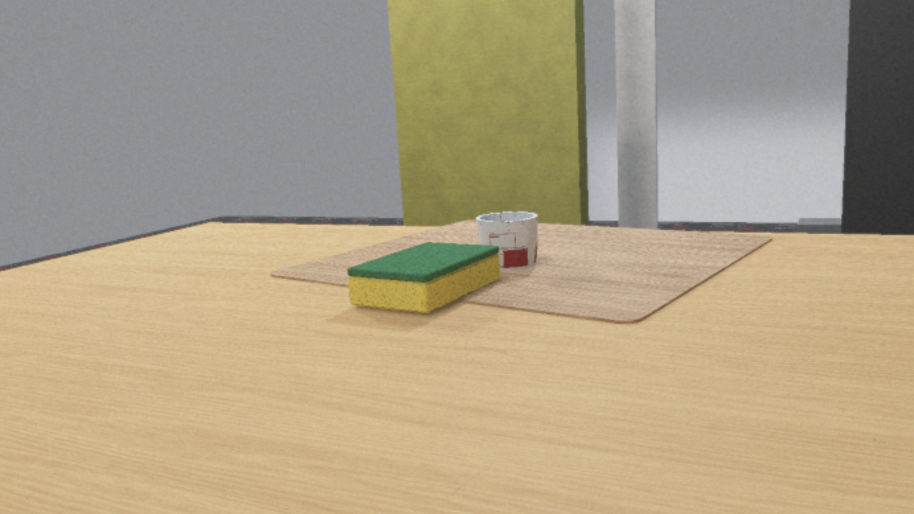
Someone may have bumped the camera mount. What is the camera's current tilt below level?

11°.

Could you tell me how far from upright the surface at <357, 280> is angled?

2°.

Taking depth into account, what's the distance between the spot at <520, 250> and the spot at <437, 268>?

131 mm.

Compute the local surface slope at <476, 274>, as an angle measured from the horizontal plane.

90°.

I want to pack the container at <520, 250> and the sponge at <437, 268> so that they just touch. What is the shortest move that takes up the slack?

27 mm.

